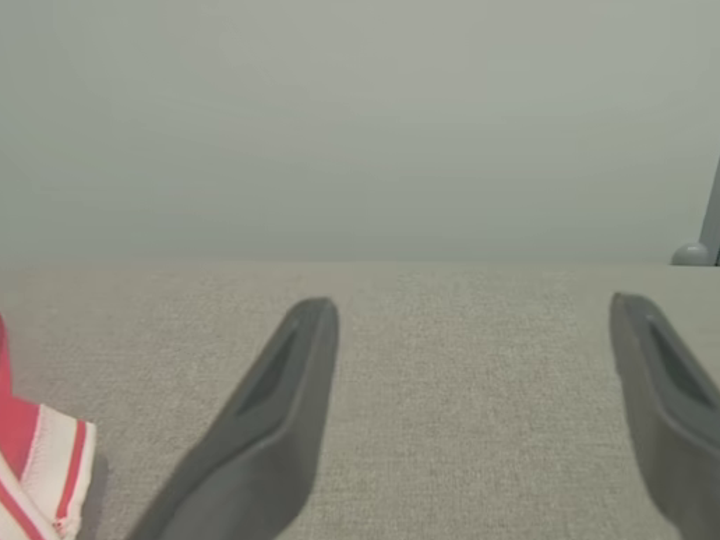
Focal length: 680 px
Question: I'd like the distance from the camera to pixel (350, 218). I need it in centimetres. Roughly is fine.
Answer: It's about 73cm away.

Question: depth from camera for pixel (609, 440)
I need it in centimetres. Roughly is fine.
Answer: 29cm or so.

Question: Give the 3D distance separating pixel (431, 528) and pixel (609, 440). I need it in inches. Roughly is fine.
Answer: approx 4in

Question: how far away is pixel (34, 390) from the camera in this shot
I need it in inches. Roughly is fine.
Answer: Approximately 14in.

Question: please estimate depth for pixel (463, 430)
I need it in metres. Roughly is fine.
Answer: Close to 0.30m.

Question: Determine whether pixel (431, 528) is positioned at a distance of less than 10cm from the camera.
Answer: No.

